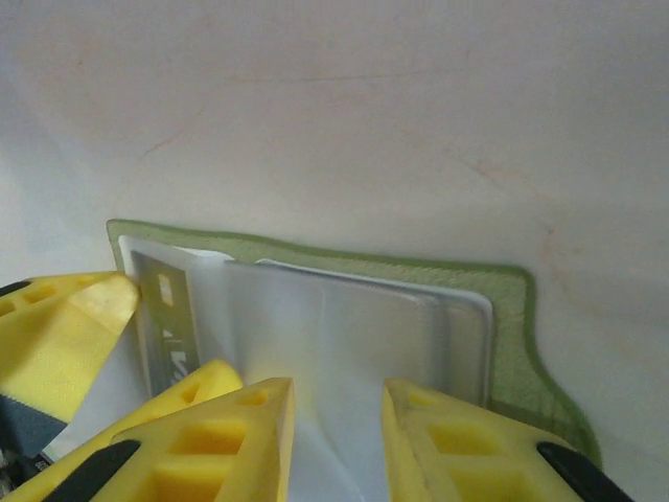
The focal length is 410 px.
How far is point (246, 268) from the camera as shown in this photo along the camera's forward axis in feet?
0.419

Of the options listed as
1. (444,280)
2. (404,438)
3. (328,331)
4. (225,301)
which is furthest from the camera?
(225,301)

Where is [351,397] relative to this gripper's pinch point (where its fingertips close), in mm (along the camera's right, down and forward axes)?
(4, 9, 24)

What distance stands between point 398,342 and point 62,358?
0.128m

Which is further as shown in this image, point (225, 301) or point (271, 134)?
point (225, 301)

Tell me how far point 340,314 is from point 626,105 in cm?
7.7

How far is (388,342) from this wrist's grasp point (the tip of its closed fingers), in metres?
0.020

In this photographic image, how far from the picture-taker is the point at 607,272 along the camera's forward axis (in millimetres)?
75

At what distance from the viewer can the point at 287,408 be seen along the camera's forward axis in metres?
0.089

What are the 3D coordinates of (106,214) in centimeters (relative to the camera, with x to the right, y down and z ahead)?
(-9.4, -1.5, 16.9)

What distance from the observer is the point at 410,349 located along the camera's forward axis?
0.103 meters

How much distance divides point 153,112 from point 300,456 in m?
0.125

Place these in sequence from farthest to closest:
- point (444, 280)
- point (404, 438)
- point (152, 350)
1. point (152, 350)
2. point (444, 280)
3. point (404, 438)

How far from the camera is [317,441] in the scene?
0.434 feet

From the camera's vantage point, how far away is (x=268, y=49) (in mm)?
102

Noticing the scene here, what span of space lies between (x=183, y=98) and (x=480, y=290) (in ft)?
0.332

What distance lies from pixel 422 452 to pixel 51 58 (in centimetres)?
18.9

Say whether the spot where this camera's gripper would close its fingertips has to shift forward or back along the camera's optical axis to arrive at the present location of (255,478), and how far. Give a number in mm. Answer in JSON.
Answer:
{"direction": "back", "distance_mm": 35}

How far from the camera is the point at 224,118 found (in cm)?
11.7

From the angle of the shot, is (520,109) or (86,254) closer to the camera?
(520,109)

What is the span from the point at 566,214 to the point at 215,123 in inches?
3.70

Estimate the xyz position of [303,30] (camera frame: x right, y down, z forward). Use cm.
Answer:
(-0.7, -5.1, 9.5)

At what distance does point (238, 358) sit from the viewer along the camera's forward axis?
142mm

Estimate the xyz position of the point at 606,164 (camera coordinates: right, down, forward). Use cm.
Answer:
(4.7, -1.5, 7.0)

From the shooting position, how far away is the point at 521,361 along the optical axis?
0.088 metres

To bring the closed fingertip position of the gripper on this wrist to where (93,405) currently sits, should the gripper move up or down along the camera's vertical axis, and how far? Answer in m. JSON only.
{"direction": "down", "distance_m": 0.057}
